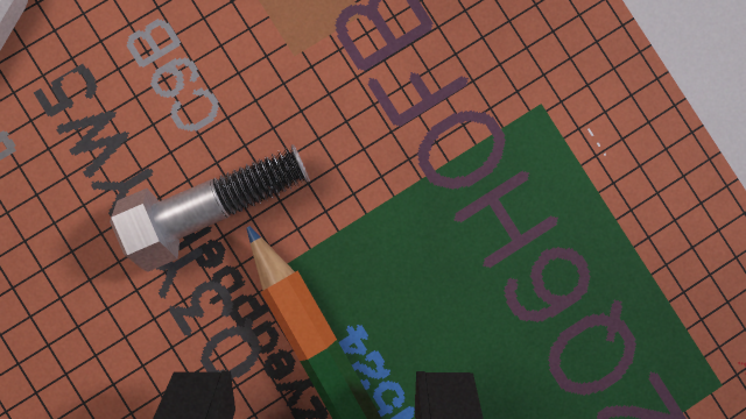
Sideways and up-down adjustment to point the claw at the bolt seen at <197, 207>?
Left by 2.9 cm, up by 3.2 cm

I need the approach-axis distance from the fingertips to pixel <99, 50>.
5.2 cm

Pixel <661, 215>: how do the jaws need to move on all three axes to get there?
Right by 8.3 cm, up by 2.3 cm, forward by 3.7 cm

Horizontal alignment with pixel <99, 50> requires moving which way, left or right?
Left

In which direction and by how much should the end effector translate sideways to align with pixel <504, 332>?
Right by 4.3 cm

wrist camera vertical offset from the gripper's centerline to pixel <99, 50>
Up by 6.2 cm

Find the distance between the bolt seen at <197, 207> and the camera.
13.3 cm

